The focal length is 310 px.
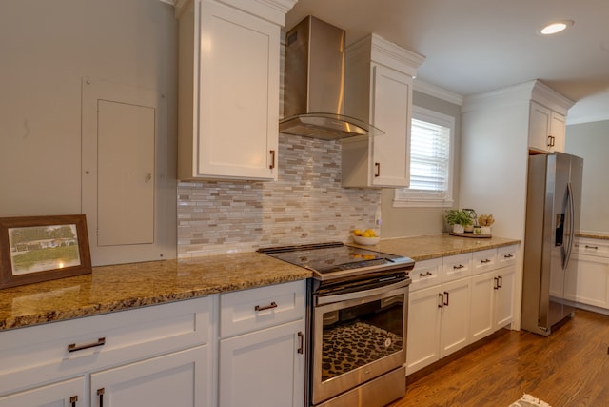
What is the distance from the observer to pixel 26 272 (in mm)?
1228

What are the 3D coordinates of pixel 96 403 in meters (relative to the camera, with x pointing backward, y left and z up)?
(-1.08, 0.73, -0.70)

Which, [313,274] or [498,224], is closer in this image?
[313,274]

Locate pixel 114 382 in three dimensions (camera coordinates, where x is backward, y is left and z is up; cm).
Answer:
(-111, 68, -64)

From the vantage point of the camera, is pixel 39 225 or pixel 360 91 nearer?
pixel 39 225

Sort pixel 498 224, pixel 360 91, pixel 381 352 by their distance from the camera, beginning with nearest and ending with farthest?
pixel 381 352
pixel 360 91
pixel 498 224

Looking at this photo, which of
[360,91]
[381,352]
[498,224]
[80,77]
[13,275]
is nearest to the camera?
[13,275]

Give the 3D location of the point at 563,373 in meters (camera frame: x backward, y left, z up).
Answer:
(-2.36, -1.98, -1.29)

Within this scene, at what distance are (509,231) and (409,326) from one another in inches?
73.3

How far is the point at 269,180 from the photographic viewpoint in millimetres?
1799

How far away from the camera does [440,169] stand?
3.43m

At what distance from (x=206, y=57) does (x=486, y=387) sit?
274 centimetres

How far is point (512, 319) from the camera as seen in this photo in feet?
10.3

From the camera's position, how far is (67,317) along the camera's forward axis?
3.27ft

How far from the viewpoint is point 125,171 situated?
1623 mm

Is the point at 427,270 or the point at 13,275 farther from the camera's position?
the point at 427,270

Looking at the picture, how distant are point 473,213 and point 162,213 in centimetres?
319

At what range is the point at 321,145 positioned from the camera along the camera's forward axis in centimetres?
237

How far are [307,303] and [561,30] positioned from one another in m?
2.48

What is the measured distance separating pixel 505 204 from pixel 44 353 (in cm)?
373

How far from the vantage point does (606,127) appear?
412 cm

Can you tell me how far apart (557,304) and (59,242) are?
4104mm

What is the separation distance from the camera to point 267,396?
4.87 feet
